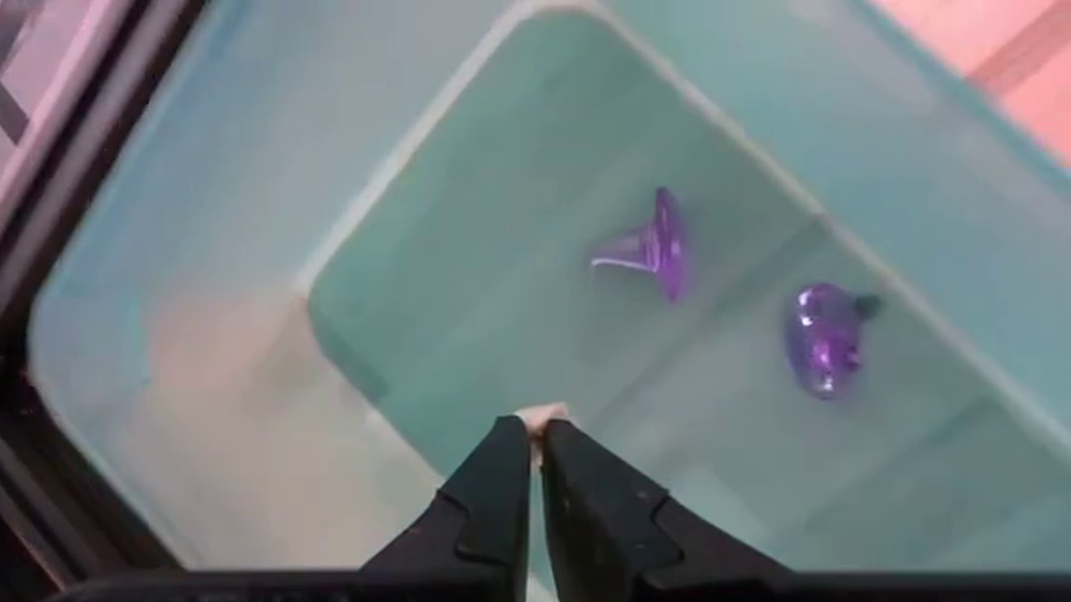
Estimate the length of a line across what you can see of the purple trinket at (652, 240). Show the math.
Actual span ≈ 1.8 cm
Edge pixels: (639, 270), (672, 196)
Apparent span = √((672 − 639)² + (270 − 196)²) = 81 px
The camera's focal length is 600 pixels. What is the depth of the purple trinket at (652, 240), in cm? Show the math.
Distance = focal length × actual span / apparent span = 600 × 1.8 / 81 = 13.3 cm
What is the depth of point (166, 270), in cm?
16.8
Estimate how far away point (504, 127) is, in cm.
14.1
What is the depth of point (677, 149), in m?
0.130
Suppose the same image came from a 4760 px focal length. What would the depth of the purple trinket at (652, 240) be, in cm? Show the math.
Distance = focal length × actual span / apparent span = 4760 × 1.8 / 81 = 105.8 cm
